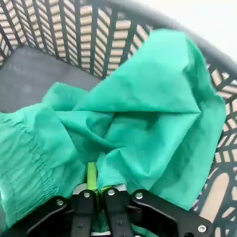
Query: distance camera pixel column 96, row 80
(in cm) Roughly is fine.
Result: 23
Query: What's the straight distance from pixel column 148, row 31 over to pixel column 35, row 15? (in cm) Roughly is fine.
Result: 12
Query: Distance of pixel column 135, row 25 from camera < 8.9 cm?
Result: no
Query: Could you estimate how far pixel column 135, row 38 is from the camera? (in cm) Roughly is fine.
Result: 14
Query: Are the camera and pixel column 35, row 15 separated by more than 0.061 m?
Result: yes
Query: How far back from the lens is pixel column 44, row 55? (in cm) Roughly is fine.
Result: 22
